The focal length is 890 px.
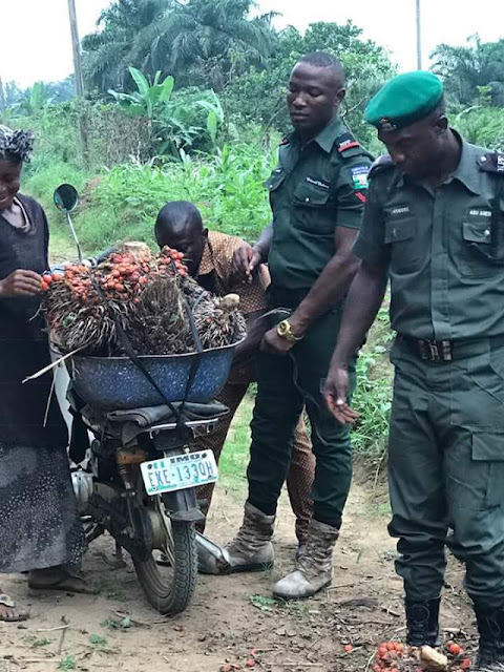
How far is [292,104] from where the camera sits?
12.2 ft

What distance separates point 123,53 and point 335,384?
3729 cm

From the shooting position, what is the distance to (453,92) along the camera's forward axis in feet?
107

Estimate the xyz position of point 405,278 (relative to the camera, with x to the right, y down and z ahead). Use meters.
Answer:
(0.51, -0.19, 2.99)

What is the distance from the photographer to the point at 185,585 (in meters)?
3.44

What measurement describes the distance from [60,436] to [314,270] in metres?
1.31

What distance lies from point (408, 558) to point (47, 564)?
156 centimetres

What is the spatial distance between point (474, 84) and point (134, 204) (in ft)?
86.1

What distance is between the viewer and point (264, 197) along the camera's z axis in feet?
33.9

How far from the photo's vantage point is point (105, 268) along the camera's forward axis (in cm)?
342

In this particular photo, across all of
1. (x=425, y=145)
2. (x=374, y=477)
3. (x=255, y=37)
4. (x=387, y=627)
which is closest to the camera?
(x=425, y=145)

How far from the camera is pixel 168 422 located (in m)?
3.36

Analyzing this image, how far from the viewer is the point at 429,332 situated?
290 centimetres

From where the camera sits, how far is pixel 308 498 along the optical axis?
14.0 feet

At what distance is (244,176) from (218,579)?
8231 mm

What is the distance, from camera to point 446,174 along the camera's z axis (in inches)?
114

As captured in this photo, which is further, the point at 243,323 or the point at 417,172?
the point at 243,323

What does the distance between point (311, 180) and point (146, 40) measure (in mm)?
35399

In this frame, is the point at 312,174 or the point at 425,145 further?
the point at 312,174

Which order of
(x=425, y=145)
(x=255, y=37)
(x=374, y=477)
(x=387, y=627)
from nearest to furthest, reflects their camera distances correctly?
(x=425, y=145) → (x=387, y=627) → (x=374, y=477) → (x=255, y=37)

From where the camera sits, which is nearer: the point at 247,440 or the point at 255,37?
the point at 247,440

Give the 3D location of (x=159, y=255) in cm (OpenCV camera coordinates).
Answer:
(-37, -32, 352)

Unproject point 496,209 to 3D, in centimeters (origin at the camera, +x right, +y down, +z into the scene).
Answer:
(78, -40, 284)
